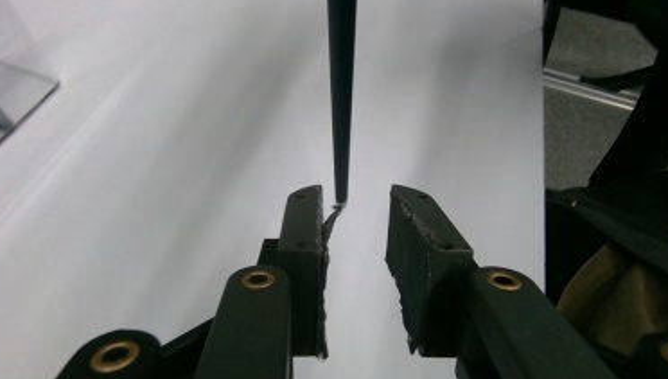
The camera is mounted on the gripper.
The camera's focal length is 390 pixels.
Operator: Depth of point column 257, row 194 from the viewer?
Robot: 21.6 cm.
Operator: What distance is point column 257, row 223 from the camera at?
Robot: 20.7 cm.
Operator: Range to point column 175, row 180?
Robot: 21.6 cm.
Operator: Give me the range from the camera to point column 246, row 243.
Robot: 20.1 cm.
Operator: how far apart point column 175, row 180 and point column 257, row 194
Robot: 4.7 cm.
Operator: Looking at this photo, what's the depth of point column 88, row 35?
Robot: 27.1 cm.
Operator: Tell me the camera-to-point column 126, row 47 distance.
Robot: 26.8 cm.
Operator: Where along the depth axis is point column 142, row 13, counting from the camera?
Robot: 28.9 cm.
